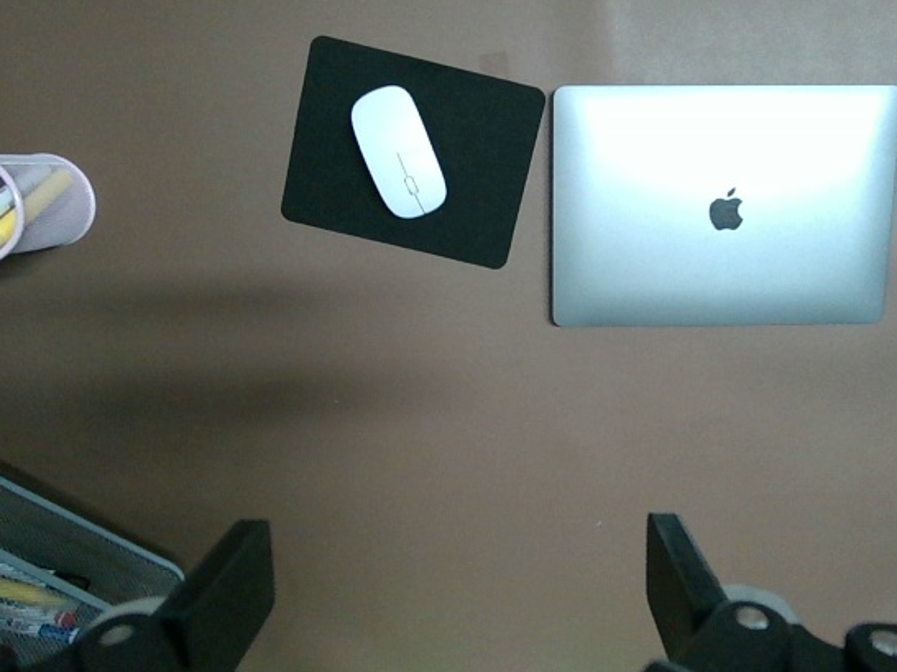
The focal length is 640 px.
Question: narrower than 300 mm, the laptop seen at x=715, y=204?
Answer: Yes.

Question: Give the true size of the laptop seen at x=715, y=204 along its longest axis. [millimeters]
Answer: Around 302 mm long.

